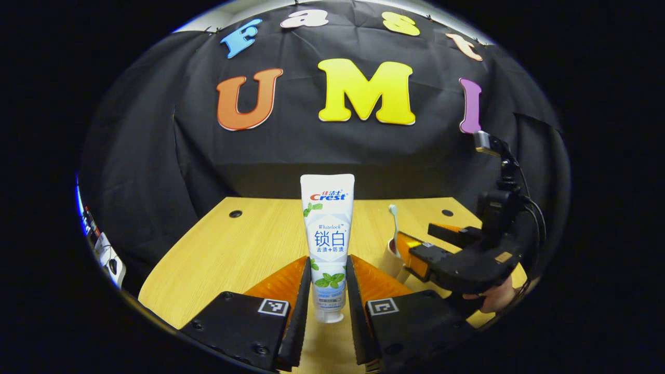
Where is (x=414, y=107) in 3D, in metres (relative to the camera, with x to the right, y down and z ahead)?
(0.296, -0.342, 0.471)

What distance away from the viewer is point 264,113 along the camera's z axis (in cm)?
49.7

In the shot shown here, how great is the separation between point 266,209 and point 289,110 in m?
0.397

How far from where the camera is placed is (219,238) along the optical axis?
0.380m

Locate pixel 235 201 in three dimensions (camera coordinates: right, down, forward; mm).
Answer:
(-396, 43, 597)

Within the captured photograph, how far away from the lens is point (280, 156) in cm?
56.0

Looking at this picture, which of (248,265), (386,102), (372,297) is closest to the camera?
(372,297)

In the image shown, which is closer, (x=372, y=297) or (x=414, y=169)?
(x=372, y=297)

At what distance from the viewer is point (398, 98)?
1.519 feet

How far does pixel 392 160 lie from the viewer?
0.566 meters

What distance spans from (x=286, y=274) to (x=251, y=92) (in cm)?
65.9

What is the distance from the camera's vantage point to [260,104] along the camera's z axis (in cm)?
48.1

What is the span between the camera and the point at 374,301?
6.7cm

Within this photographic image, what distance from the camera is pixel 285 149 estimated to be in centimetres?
55.1

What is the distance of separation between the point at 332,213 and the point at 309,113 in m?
0.510

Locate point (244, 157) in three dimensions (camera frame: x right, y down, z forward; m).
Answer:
(-0.327, -0.149, 0.553)

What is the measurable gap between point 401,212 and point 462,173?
39.1 centimetres

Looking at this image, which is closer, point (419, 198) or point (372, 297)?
point (372, 297)

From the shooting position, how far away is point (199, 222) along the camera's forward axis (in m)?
0.431

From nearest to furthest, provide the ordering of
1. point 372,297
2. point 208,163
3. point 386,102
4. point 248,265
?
1. point 372,297
2. point 248,265
3. point 386,102
4. point 208,163

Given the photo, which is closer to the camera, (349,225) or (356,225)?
(349,225)

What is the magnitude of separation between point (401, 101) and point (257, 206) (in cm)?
67.3

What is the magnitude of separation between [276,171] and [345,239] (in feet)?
1.722
